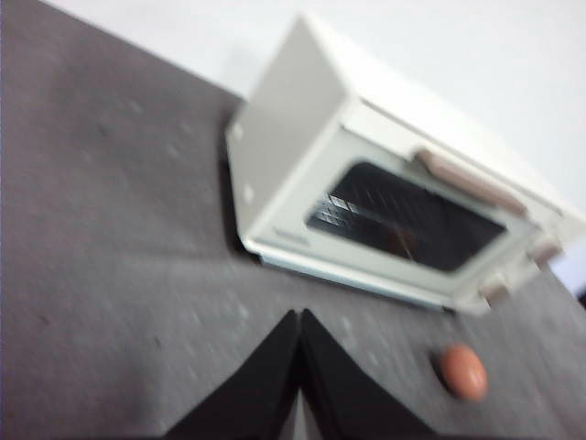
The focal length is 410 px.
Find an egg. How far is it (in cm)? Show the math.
Pixel: (462, 368)
Endpoints: (445, 382), (481, 364)
Size in pixels = sqrt((481 - 445)^2 + (382 - 364)^2) = 40 px
Physical size ≈ 4.5 cm
Depth = focal length * physical size / size in pixels = 410 * 4.5 / 40 = 46.1 cm
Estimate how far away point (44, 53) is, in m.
0.49
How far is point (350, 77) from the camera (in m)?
0.31
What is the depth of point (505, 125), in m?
0.87
